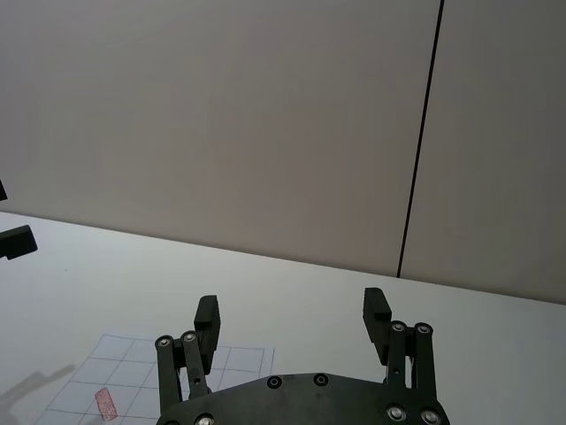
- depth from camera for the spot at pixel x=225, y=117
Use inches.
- 20.7 in
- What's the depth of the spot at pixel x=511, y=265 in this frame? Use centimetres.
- 49.1 cm
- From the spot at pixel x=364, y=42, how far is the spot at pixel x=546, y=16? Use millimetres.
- 192 mm
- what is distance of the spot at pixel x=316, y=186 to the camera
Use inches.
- 20.8 in
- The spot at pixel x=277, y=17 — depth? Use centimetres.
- 45.0 cm
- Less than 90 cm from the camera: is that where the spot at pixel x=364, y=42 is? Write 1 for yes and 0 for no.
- 1
